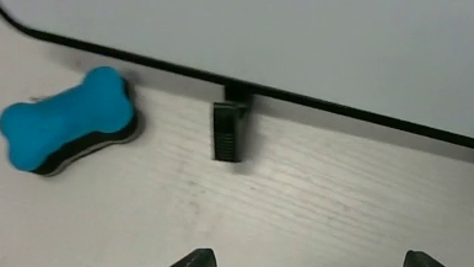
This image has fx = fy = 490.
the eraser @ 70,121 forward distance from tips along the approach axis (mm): 114
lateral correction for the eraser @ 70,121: left
